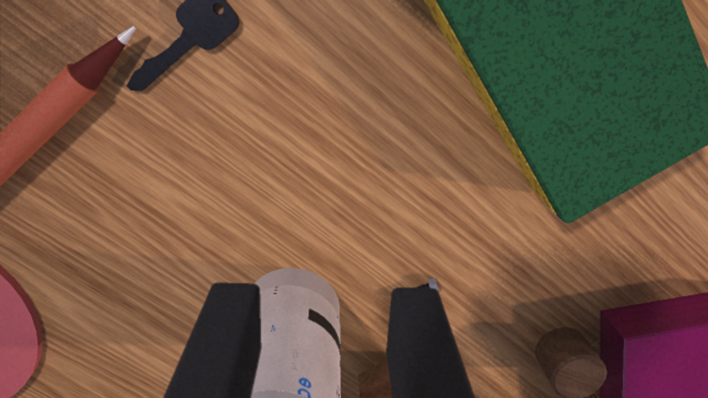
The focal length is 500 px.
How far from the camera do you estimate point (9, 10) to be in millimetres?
183

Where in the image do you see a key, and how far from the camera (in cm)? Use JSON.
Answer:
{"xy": [194, 32], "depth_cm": 18.5}

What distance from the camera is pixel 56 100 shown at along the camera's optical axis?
18.2 cm

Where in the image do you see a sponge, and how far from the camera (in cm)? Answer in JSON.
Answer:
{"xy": [583, 90], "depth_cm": 16.9}

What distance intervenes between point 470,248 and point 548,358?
6.5 cm

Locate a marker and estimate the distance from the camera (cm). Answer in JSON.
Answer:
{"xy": [56, 105], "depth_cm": 18.3}

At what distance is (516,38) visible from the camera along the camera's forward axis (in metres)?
0.16

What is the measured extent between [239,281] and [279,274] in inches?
0.82

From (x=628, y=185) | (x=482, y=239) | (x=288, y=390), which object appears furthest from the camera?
(x=482, y=239)

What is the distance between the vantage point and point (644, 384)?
0.753ft

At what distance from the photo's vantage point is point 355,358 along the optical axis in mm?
247

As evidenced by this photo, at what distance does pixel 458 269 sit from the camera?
230 millimetres

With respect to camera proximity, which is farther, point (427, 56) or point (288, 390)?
point (427, 56)

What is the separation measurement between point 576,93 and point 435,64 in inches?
2.11

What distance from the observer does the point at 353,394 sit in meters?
0.26

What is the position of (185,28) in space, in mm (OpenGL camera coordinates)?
(-62, 63, -184)

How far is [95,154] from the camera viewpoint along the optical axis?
20.4 centimetres

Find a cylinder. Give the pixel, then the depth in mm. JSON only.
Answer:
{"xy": [570, 363], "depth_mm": 224}

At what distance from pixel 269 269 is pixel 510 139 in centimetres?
11.8

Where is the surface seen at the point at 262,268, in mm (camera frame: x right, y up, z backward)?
(-41, -31, -226)

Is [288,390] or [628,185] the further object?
[628,185]
